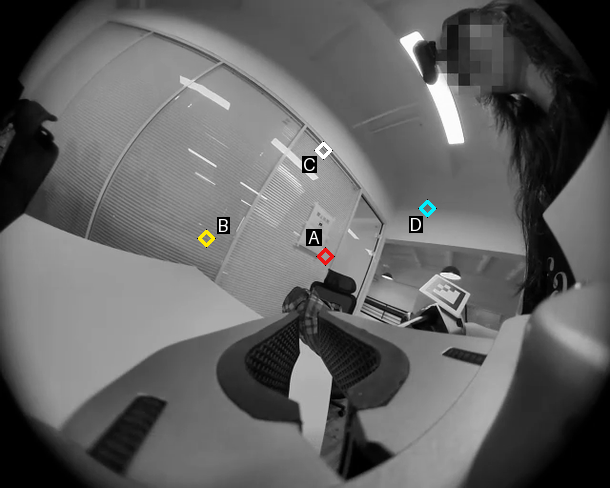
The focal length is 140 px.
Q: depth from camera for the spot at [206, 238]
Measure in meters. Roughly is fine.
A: 0.9
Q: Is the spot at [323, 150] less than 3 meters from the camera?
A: yes
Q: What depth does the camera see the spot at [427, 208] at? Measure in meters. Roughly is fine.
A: 2.1
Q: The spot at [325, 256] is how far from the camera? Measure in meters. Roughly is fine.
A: 1.6
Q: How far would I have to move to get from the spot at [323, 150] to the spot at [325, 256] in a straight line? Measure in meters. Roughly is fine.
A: 1.2
